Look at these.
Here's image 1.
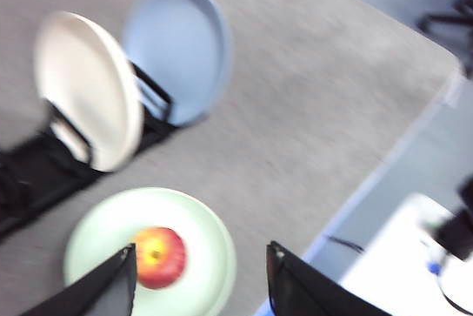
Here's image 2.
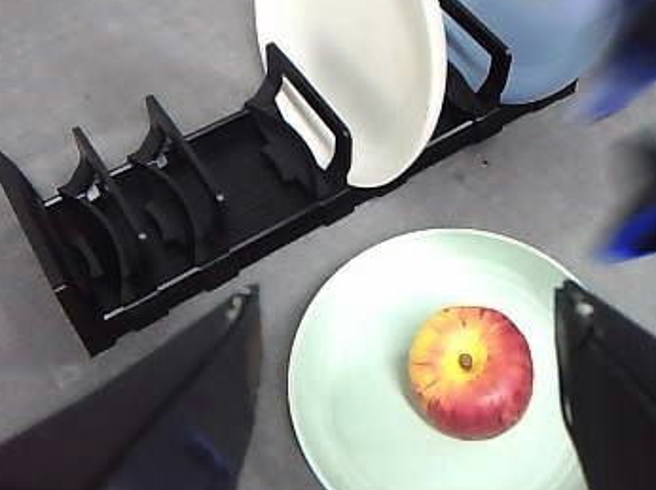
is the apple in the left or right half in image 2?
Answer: right
